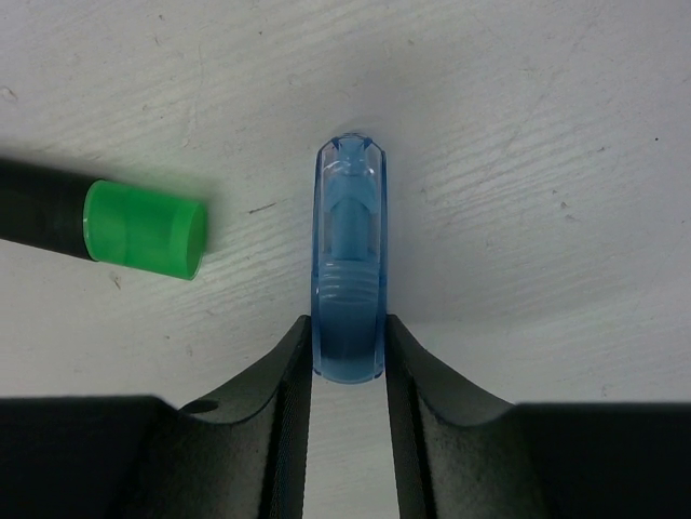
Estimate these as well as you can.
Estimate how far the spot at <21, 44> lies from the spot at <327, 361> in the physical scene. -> That's roughly 131 millimetres.
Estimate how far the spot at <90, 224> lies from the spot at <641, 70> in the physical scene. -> That's roughly 165 millimetres.
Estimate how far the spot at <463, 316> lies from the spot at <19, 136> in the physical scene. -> That's roughly 157 millimetres.
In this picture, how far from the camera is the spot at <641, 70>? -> 117 millimetres from the camera.
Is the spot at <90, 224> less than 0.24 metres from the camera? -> yes
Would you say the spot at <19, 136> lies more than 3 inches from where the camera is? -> yes
